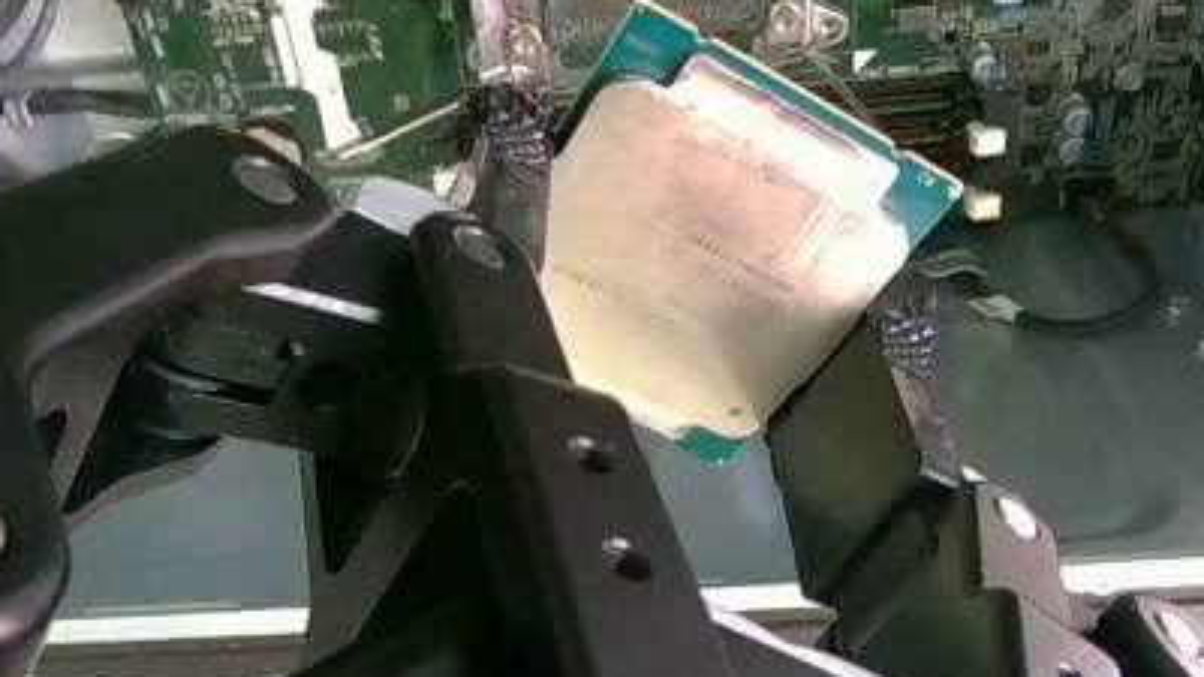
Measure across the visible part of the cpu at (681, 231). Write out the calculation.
True span ≈ 4.1 cm
Edges: (556, 158), (849, 329)
Span in the image = √((849 - 556)² + (329 - 158)²) = 339 px
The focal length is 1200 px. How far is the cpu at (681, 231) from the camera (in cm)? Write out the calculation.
Depth = focal length × true span / span in the image = 1200 × 4.1 / 339 = 14.5 cm
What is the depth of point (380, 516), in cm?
10.0
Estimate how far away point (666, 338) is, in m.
0.15
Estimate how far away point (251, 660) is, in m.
0.24
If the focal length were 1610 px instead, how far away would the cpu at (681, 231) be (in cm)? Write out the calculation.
Depth = focal length × true span / span in the image = 1610 × 4.1 / 339 = 19.5 cm
